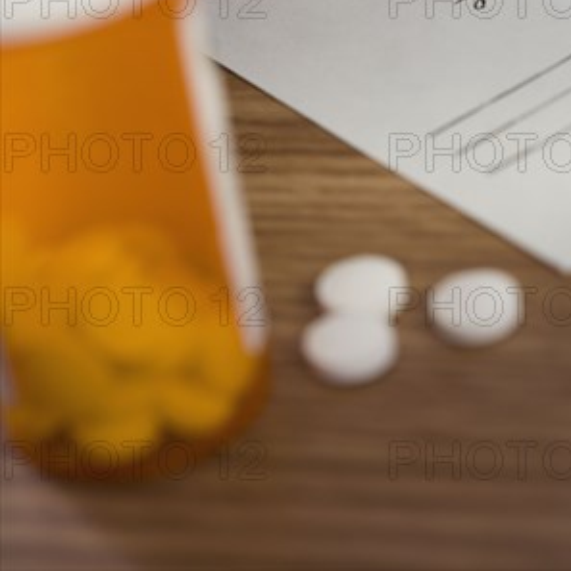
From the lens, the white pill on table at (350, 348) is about 30.1 centimetres away.
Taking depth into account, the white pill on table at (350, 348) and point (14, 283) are 4.6 centimetres apart.
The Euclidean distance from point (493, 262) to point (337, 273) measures 1.9 centimetres.
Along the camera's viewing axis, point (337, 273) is 31.0 centimetres out.
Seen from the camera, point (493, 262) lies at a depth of 31.3 centimetres.
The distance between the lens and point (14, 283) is 27.4 centimetres.
